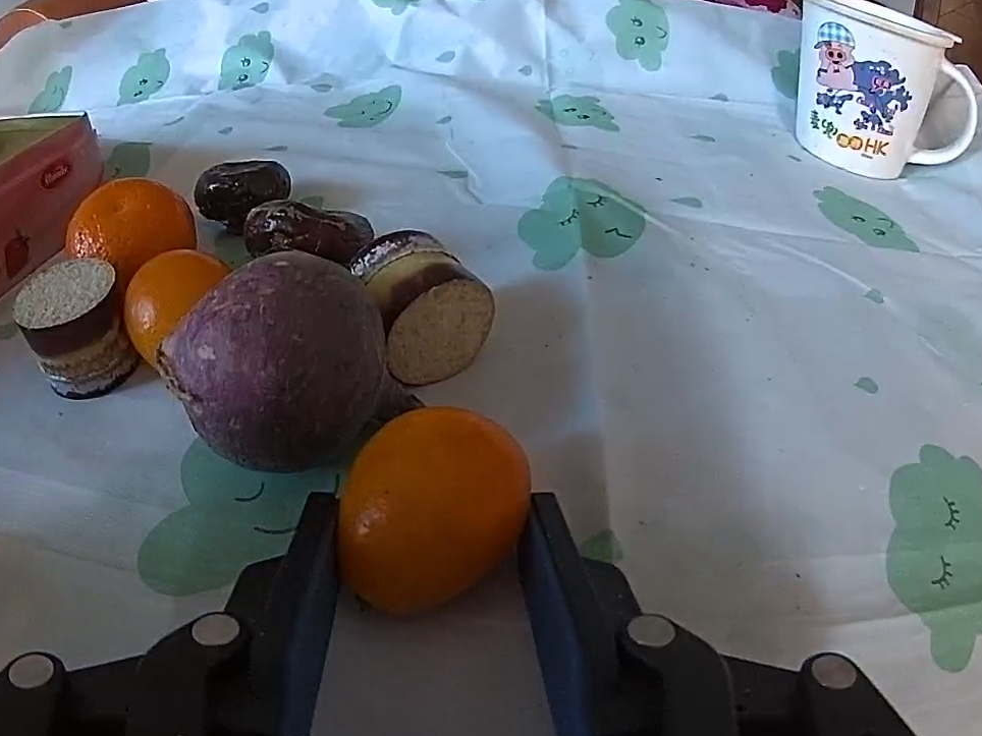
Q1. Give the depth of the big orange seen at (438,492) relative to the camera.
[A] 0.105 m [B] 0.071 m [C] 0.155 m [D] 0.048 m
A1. A

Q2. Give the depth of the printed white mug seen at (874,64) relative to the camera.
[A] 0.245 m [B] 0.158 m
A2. A

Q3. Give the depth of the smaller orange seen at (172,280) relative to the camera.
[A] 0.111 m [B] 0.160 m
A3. B

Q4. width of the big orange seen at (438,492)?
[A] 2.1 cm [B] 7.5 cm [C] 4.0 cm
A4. C

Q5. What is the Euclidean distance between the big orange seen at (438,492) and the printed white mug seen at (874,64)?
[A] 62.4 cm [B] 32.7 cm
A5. B

